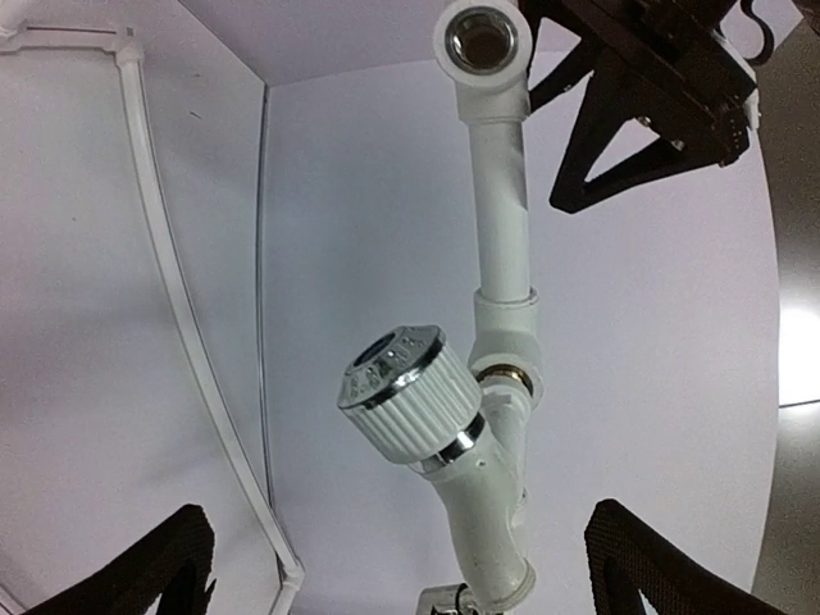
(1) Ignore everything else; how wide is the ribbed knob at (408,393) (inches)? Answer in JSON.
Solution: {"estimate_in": 1.4}
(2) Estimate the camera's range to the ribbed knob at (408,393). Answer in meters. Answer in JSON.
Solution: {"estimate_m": 0.119}
